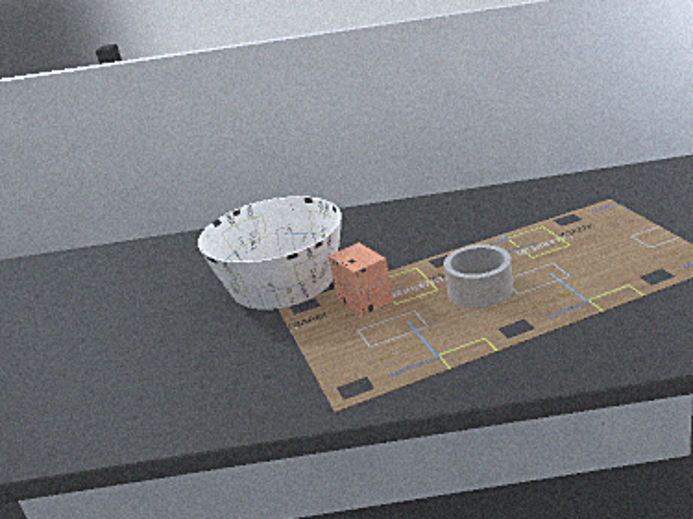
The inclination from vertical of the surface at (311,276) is 18°.
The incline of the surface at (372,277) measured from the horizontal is 89°.
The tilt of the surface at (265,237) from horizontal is 73°.
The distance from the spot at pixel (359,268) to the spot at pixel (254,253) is 27 centimetres.
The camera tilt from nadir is 63°.
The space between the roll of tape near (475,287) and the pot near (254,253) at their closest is 17 centimetres.
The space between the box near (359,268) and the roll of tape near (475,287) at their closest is 8 centimetres.
